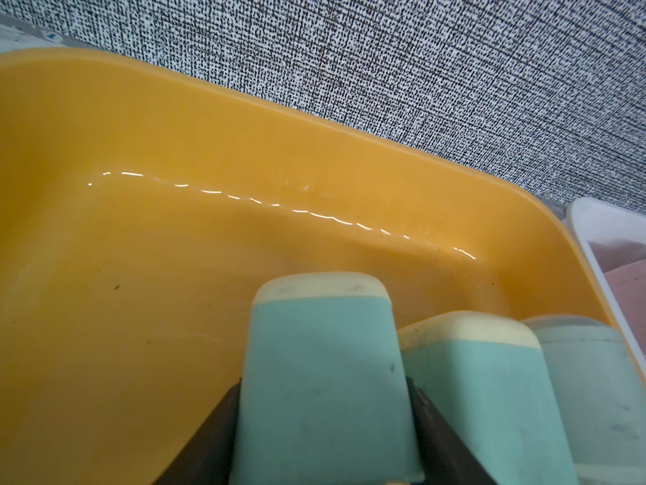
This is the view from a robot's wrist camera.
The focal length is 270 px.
| depth of the mint sharpener located at column 320, row 336 | 3.1 inches |
| the spot at pixel column 641, row 196 distance from lens | 15.5 inches |
| depth reading for the spot at pixel column 546, row 47 | 10.5 inches |
| the spot at pixel column 372, row 455 or the spot at pixel column 33, row 165 in front | the spot at pixel column 372, row 455 |
| deeper object, the spot at pixel column 438, row 302 vs the spot at pixel column 425, row 42 | the spot at pixel column 425, row 42 |
| measured depth of the spot at pixel column 288, row 196 | 8.0 inches |
| distance from the spot at pixel column 546, row 47 to the mint sharpener located at column 320, row 336 | 13.9 inches |
